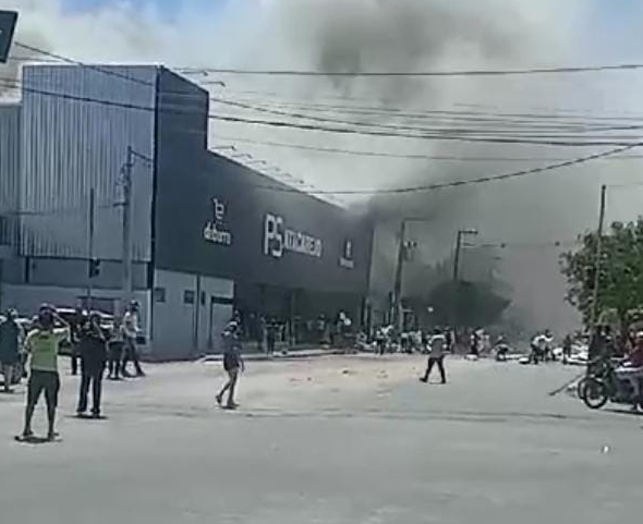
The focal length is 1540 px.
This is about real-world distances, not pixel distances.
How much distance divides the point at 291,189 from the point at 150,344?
22157 millimetres

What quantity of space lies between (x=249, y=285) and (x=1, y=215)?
59.4ft

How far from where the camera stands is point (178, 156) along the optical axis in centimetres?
5892

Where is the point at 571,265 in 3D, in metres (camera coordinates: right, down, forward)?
(12.26, 0.16, 75.52)

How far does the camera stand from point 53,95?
5701 centimetres

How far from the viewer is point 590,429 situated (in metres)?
22.7

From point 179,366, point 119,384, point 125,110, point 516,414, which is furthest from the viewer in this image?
point 125,110

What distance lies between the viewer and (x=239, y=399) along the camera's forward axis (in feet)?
94.4

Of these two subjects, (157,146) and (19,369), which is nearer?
(19,369)

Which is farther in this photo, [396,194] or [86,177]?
[396,194]

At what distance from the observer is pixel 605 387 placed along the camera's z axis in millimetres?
29038

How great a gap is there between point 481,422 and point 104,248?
3536cm

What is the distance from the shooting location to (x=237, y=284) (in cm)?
7107

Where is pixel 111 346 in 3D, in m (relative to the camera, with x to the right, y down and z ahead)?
(-4.81, 1.95, 35.33)

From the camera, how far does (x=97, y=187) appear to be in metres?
57.1

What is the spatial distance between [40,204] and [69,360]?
1868cm

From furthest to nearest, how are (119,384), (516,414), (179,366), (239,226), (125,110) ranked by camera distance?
(239,226) → (125,110) → (179,366) → (119,384) → (516,414)

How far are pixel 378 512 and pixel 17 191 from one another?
48.0 m

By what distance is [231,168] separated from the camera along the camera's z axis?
2653 inches

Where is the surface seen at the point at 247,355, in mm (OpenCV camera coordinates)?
(-3018, 3844, 63234)

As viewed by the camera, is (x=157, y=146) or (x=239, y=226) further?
(x=239, y=226)

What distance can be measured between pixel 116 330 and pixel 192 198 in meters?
23.9

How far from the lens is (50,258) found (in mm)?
58238
